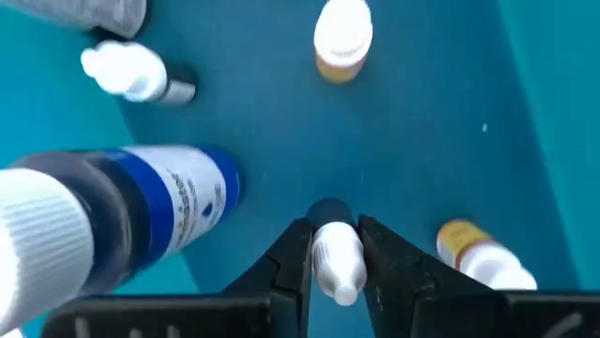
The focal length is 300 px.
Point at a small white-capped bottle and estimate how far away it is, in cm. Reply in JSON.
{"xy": [126, 67], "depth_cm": 9.7}
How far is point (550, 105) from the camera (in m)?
0.12
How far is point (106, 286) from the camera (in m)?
0.07
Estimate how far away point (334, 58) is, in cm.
10.2
